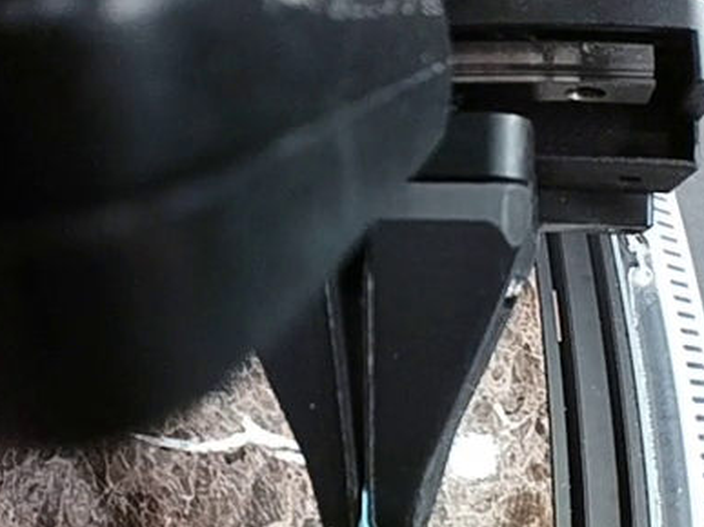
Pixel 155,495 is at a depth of 20.9 centimetres.
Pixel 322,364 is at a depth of 9.2 centimetres.
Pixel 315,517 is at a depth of 22.4 centimetres.
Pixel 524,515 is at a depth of 24.9 centimetres.
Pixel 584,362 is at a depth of 29.8 centimetres.
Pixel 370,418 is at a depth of 9.2 centimetres.
